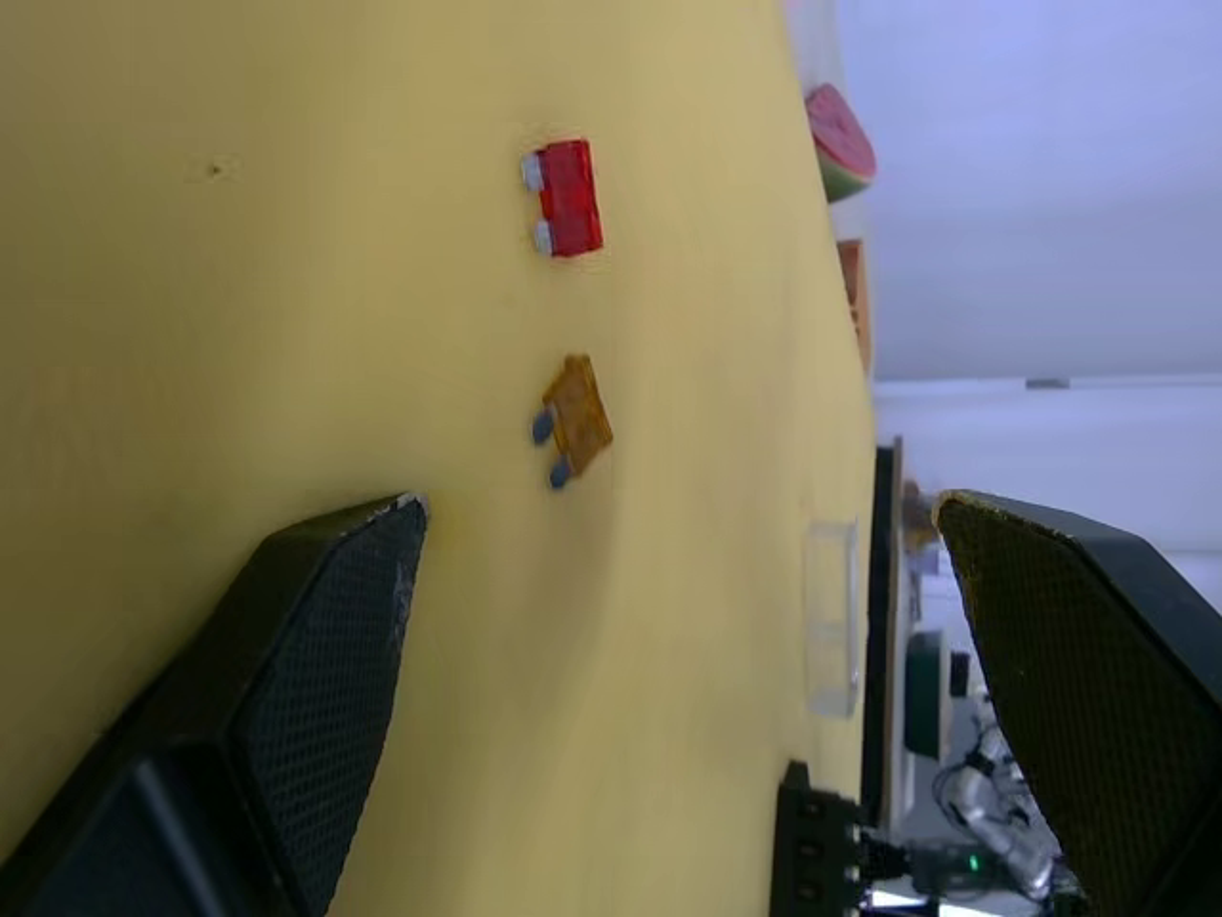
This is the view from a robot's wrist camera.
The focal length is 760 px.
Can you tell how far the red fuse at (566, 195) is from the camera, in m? 0.122m
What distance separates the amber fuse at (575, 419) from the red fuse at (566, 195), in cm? 3.8cm
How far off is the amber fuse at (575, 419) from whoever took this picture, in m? 0.135m
